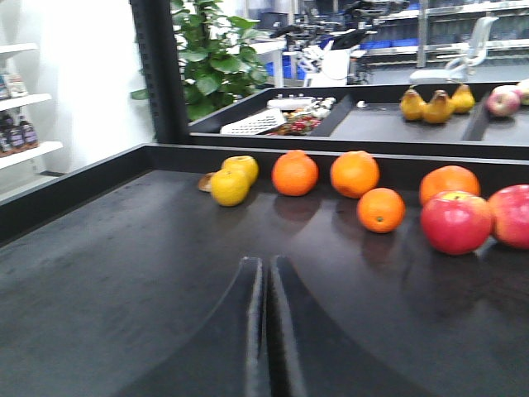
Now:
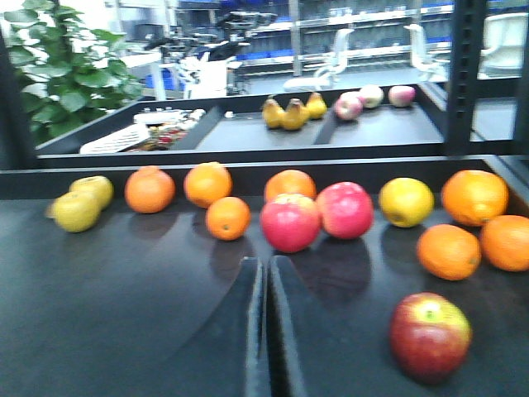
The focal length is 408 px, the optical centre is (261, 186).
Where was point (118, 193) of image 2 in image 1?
[263, 173]
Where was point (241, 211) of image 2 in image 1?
[397, 204]
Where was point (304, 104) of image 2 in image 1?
[450, 97]
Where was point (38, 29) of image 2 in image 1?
[182, 16]
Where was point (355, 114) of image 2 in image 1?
[511, 110]
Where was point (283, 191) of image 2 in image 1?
[445, 188]
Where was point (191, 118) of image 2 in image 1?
[322, 106]
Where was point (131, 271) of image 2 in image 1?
[284, 250]
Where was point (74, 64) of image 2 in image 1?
[210, 50]
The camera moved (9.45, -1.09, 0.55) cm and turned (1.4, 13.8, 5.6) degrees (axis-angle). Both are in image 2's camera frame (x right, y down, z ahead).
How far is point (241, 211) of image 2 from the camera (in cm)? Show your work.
In image 1: (397, 204)
Lens distortion: small
Corrected for the turn = (397, 204) rotated by (-1.4, -13.8, -5.6) degrees = (296, 205)
Shift in x = 296 − 241 = 55 px
Pixels from centre = 296 − 261 = 35 px
Depth = (focal length × move right − pixels from centre × move ahead) / shift = (408 × 9.45 − 35 × 0.55) / 55 = (3855.6 − 19.25) / 55 = 3836.35 / 55 = 69.8 cm
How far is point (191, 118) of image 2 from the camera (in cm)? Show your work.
In image 1: (322, 106)
Lens distortion: small
Corrected for the turn = (322, 106) rotated by (-1.4, -13.8, -5.6) degrees = (216, 116)
Shift in x = 216 − 191 = 25 px
Pixels from centre = 216 − 261 = -45 px
Depth = (focal length × move right − pixels from centre × move ahead) / shift = (408 × 9.45 − (-45) × 0.55) / 25 = (3855.6 − (-24.75)) / 25 = 3880.35 / 25 = 155.2 cm
